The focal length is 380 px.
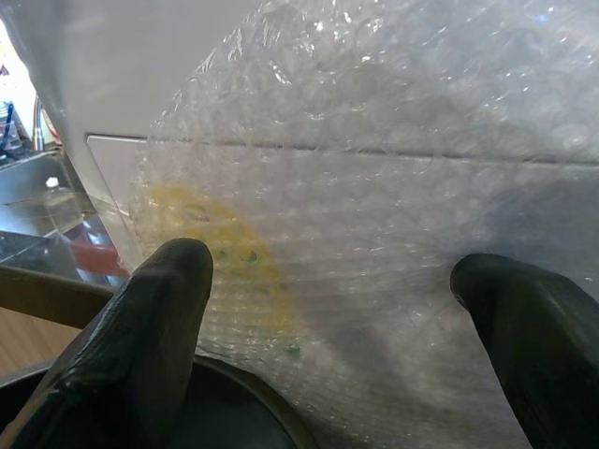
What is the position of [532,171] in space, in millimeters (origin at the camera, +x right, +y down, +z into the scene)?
(51, -12, 84)

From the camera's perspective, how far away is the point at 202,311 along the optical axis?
0.092 metres

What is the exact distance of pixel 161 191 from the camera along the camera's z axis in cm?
13.9

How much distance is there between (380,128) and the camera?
3.58 inches

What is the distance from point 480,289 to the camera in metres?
0.084

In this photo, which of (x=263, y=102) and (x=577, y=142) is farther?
(x=263, y=102)

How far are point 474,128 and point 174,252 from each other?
0.240ft

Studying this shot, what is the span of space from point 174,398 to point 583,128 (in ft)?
0.320

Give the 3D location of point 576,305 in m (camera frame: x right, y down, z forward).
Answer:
(0.047, 0.014, 0.066)

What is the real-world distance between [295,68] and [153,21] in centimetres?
5.1

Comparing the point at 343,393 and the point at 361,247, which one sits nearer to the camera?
the point at 361,247

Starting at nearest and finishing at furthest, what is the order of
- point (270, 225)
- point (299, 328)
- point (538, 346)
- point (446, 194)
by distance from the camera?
point (538, 346) → point (446, 194) → point (270, 225) → point (299, 328)

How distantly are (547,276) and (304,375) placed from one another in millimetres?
126

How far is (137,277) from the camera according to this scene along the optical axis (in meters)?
0.073

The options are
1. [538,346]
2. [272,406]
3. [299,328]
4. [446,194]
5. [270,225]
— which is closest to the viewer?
[538,346]

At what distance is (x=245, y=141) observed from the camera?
4.33 inches

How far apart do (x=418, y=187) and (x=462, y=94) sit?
0.024 meters

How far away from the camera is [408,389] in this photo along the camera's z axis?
5.71 inches

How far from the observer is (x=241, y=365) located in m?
0.189

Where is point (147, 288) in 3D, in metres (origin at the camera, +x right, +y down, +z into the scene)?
(-0.029, 0.012, 0.068)

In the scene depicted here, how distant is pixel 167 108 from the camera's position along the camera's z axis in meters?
0.121

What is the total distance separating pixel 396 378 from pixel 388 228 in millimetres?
71
